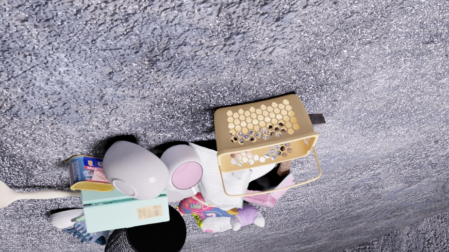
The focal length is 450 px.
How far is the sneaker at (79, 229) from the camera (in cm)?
124.7
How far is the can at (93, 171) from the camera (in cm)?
91.2
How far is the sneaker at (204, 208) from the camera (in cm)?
130.1
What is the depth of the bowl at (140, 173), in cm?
86.5
